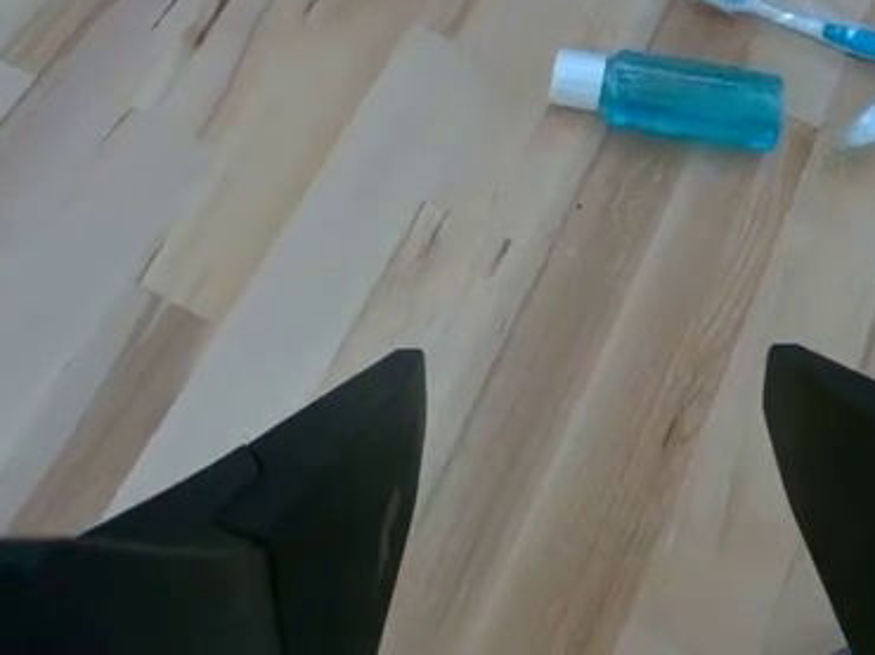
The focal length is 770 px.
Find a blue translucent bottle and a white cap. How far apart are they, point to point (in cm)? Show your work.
Blue translucent bottle: at (696, 100), depth ≈ 29.8 cm
White cap: at (580, 65), depth ≈ 30.2 cm
Gap in the image plane ≈ 4.7 cm
Depth gap = 30.2 - 29.8 = 0.4 cm
Straight-line distance = √(gap in the image plane² + depth gap²) = √(4.7² + 0.4²) = 4.7 cm
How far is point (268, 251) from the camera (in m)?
0.294
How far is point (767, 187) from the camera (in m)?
0.304
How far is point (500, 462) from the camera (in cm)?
26.8
